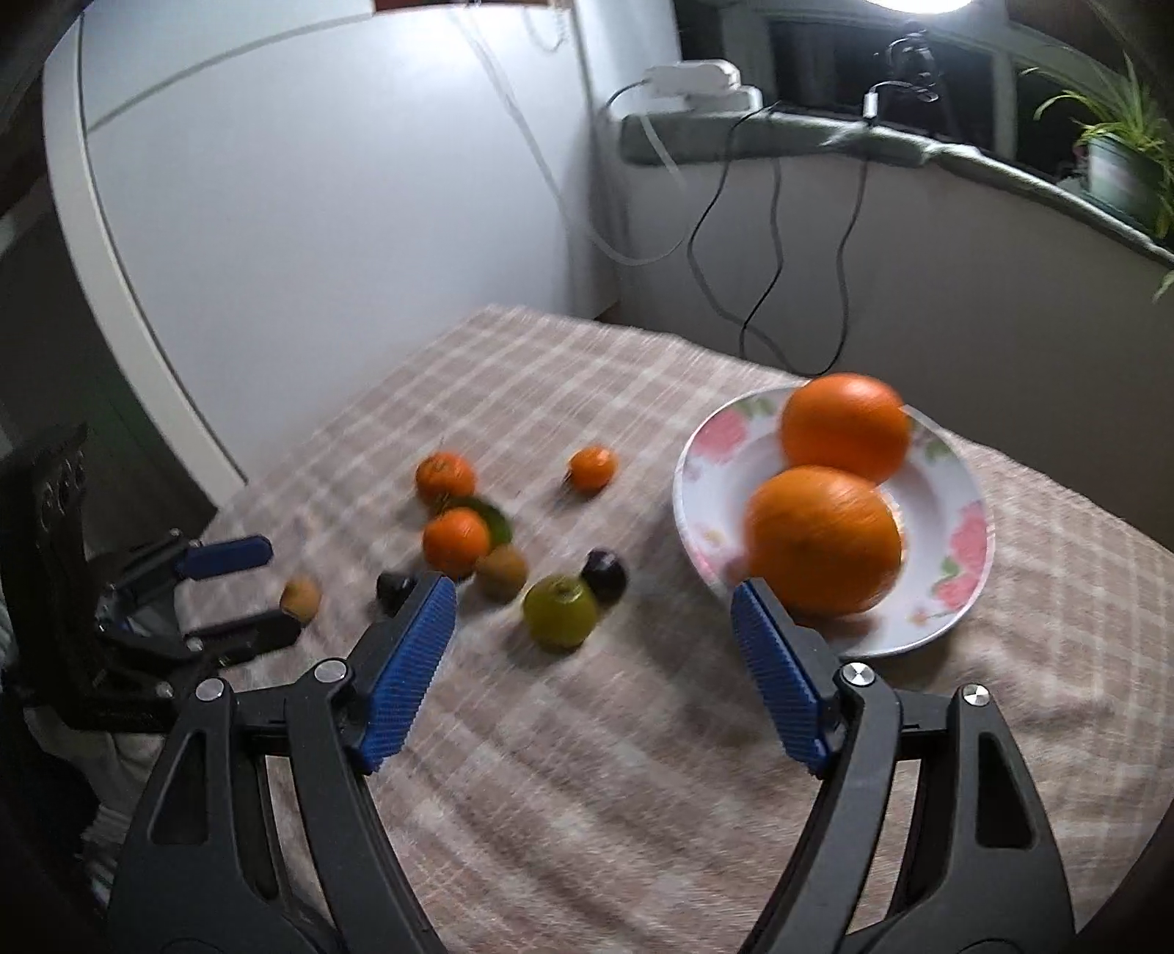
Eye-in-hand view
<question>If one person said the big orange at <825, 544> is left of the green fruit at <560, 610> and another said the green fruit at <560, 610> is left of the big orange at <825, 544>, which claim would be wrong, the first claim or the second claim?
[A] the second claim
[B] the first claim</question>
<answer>B</answer>
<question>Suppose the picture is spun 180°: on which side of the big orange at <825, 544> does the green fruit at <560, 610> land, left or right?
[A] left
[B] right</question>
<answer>B</answer>
